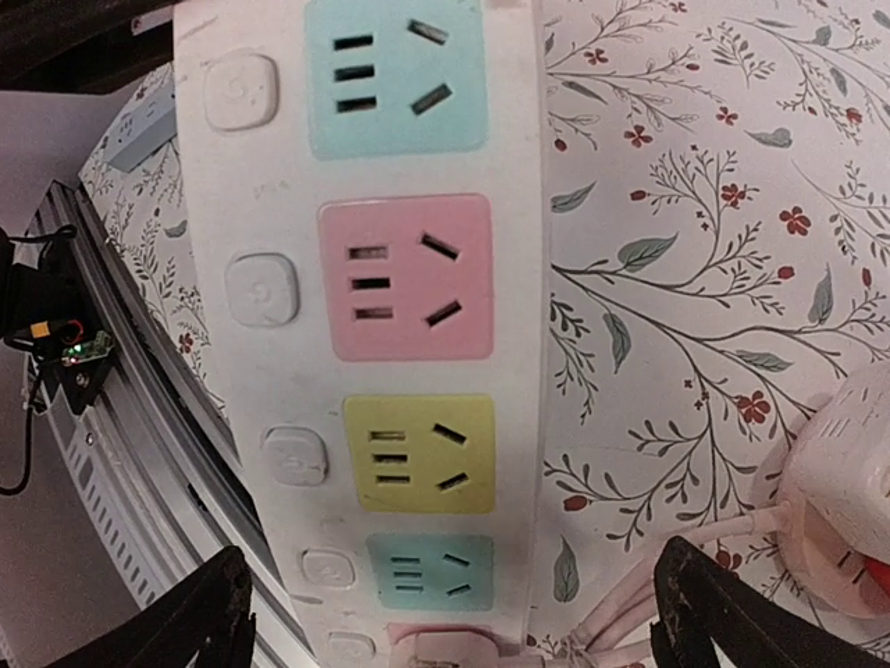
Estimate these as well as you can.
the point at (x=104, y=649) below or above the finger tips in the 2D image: Below.
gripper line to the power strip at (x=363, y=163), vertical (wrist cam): Up: 8.0 centimeters.
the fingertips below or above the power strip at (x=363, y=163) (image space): Below.
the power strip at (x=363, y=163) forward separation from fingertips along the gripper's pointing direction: 2.8 centimeters.
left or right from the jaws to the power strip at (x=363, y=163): Left.
